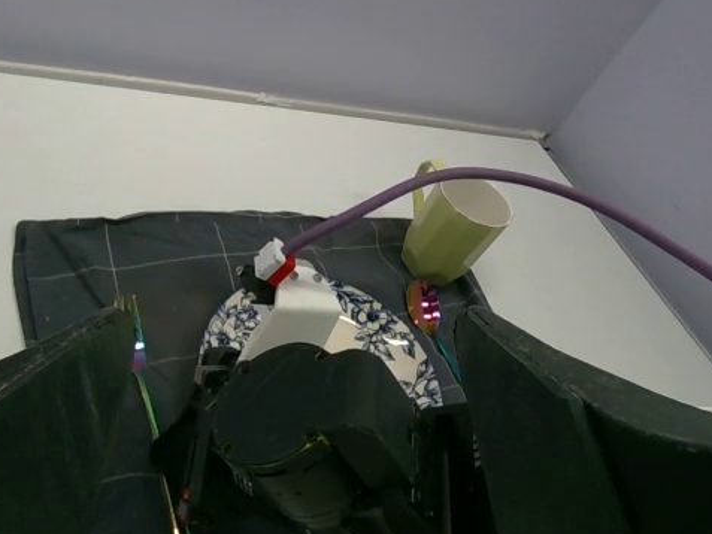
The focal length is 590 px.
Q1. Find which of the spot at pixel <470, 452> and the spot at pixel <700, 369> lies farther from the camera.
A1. The spot at pixel <700, 369>

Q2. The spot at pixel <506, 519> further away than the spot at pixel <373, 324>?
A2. No

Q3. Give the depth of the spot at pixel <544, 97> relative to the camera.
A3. 97.5 cm

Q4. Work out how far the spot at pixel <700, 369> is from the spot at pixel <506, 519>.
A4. 76.3 cm

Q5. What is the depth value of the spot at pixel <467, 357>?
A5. 14.4 cm

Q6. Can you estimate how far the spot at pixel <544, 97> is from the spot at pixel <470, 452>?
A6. 84.3 cm

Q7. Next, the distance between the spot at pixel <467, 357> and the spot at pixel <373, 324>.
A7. 41.0 cm

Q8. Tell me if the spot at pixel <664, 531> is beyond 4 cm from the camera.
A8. Yes

